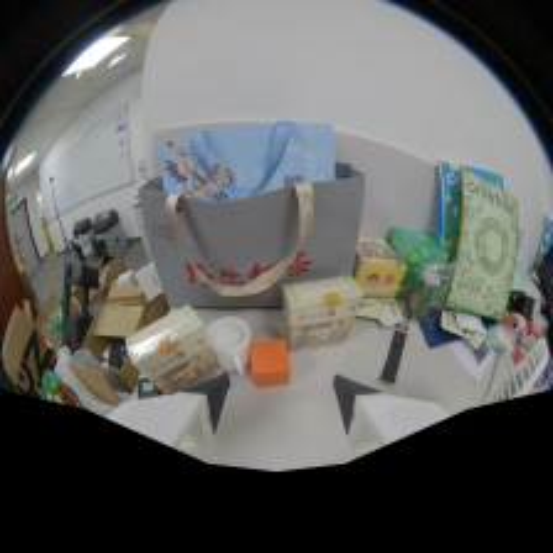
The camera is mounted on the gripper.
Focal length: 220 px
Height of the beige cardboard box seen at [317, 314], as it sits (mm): 115
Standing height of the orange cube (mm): 52
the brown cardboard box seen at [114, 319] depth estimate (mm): 1128
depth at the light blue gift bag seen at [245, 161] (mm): 287
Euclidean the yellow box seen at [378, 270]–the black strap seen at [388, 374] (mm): 174
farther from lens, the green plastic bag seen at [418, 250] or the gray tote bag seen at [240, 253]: green plastic bag
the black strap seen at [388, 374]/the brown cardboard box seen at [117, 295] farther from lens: brown cardboard box
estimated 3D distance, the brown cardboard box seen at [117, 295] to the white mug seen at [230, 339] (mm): 1408
